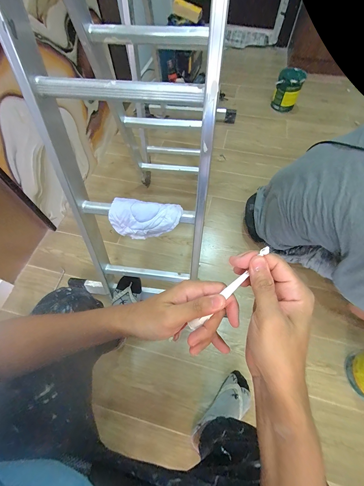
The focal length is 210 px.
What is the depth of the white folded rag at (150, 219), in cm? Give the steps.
Opposite edges: (108, 214), (178, 223)
Actual span ≈ 18.8 cm
Span in the image = √((178 - 108)² + (223 - 214)²) = 71 px
Distance from the camera = focal length · actual span / span in the image = 210 · 18.8 / 71 = 55.6 cm
